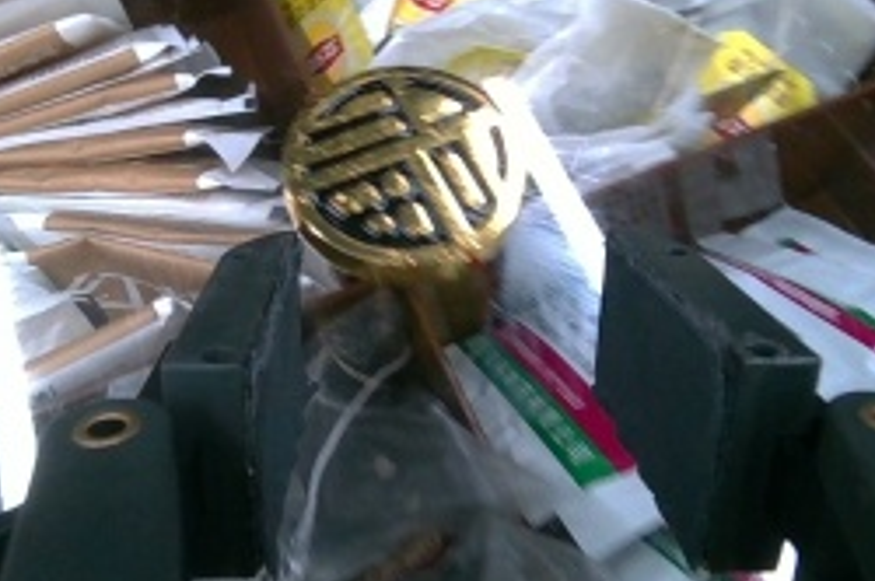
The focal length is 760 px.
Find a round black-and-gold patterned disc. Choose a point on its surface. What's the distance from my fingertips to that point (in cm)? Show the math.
Where the fingertips would meet: at (447, 278), depth ≈ 11.2 cm
Round black-and-gold patterned disc: at (407, 173), depth ≈ 12.2 cm
Ahead = object depth - fingertip depth = 12.2 - 11.2 = 1.0 cm
Right of the fingertips ≈ -0.6 cm
Down from the fingertips ≈ -1.6 cm
Total distance = √(ahead² + right² + down²) = √(1.0² + (-0.6)² + (-1.6)²) = 2.0 cm
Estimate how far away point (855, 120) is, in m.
0.159
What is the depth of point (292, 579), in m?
0.108
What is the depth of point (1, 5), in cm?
16.7
